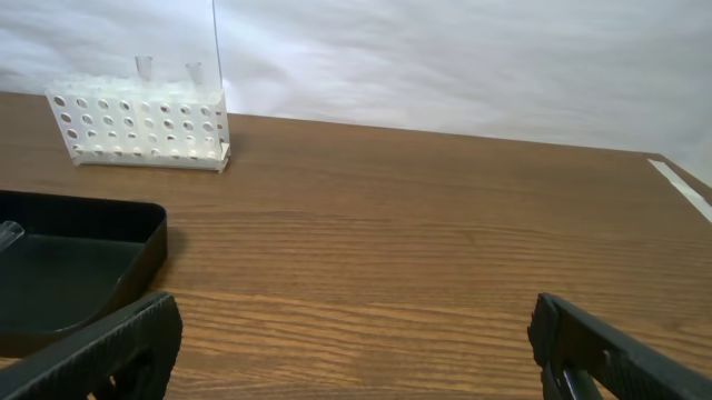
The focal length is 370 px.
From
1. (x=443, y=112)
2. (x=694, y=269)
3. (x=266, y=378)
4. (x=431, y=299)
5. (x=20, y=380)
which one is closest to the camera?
(x=20, y=380)

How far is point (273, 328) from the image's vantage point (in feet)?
0.926

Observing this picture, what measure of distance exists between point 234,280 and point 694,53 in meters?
0.733

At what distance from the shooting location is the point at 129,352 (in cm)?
7.8

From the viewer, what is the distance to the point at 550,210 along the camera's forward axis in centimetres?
46.6

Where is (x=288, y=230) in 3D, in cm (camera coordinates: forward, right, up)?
(38.1, -6.8, -2.8)

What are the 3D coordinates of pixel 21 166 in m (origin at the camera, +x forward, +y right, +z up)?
(0.430, -0.395, 0.044)

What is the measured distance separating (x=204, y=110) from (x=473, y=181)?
0.358 metres

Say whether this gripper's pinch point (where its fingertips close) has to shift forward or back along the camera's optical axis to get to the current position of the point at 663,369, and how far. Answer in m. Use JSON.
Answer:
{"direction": "back", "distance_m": 0.037}

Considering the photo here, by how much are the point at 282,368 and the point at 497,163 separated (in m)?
0.444

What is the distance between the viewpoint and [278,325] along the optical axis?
285 millimetres

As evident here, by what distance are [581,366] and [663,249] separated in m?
0.466

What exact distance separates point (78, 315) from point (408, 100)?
51.2 cm

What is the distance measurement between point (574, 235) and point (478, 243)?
12.9cm

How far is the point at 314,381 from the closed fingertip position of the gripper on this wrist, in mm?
180

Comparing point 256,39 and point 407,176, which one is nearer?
point 407,176

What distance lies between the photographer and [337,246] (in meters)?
0.369

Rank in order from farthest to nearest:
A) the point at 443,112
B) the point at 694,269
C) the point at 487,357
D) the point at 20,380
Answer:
the point at 443,112 → the point at 694,269 → the point at 487,357 → the point at 20,380

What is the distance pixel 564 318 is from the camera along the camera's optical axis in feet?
0.274

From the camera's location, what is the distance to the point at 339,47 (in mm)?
554

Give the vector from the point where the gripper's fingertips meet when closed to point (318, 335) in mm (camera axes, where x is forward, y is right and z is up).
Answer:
(182, -28, -72)

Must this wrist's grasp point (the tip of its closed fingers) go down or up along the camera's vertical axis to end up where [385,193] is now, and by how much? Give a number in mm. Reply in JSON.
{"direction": "up", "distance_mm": 42}

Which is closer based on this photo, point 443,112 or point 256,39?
point 256,39

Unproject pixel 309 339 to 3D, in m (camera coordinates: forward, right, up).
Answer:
(0.277, -0.034, -0.104)

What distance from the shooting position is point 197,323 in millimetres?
278

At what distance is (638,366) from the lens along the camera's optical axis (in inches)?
2.49

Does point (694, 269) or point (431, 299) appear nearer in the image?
point (431, 299)
